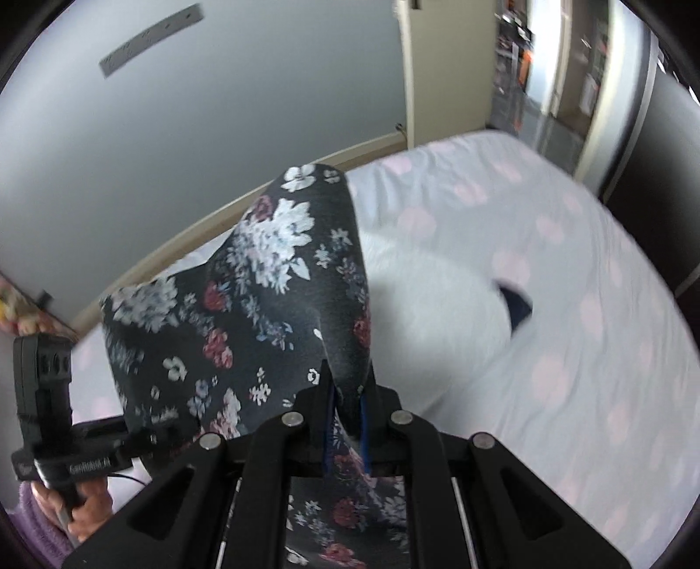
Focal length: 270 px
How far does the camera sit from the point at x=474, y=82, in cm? 119.4 cm.
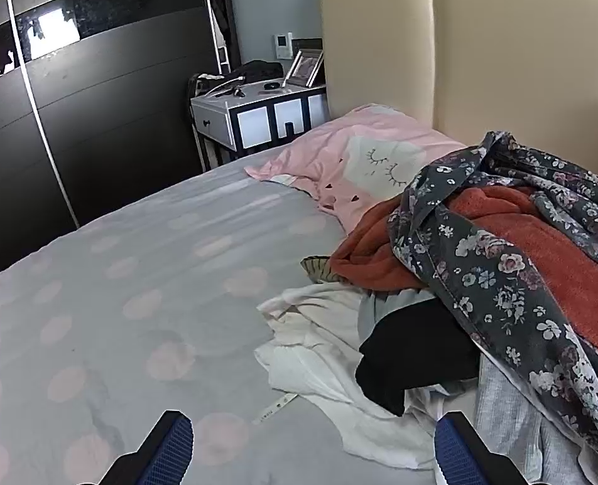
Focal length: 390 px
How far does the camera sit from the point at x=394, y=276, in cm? 41.8 cm.
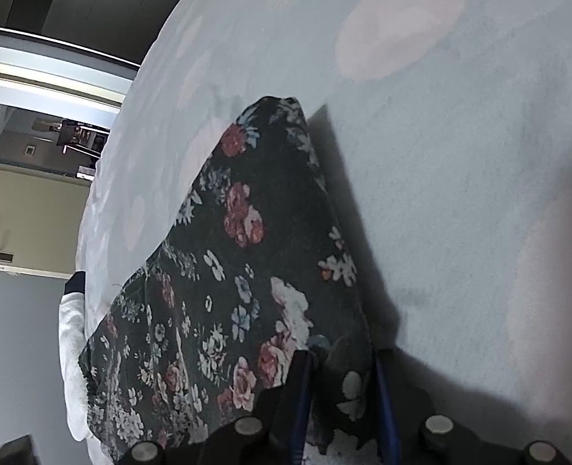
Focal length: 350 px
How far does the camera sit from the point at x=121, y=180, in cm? 56.5 cm.
